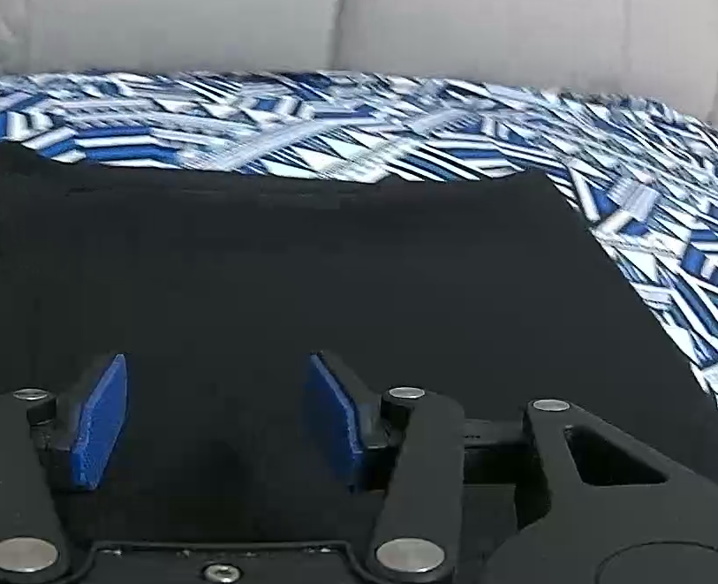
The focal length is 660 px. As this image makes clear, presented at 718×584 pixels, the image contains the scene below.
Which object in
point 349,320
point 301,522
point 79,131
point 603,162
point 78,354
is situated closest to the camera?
point 301,522

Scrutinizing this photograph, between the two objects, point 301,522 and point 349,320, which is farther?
point 349,320

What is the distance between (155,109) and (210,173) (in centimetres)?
13.3

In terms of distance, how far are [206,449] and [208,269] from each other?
96mm

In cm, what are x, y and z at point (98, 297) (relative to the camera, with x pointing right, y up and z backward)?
(-10.7, -0.4, -25.8)

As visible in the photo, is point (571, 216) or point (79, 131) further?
point (571, 216)

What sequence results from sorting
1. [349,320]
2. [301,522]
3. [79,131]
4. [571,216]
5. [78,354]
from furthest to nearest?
[571,216]
[79,131]
[349,320]
[78,354]
[301,522]

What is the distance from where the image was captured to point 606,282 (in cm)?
36.3

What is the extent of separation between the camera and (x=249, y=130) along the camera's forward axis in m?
0.426

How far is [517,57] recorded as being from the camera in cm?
68.3

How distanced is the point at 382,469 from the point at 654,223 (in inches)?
15.97

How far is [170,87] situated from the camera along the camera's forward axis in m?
0.493

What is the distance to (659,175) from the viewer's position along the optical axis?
1.745 feet

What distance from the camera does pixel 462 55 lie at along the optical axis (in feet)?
2.178

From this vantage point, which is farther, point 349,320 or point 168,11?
point 168,11

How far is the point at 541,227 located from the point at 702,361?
13.0 centimetres

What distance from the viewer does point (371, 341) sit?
285mm

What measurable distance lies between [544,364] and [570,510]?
237mm

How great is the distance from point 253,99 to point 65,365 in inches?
12.37

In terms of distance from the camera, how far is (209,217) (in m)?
0.313

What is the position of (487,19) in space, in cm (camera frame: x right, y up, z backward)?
(14.7, 28.3, -65.5)

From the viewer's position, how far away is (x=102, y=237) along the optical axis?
11.15 inches

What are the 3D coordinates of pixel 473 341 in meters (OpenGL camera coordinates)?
(0.054, -0.023, -0.302)
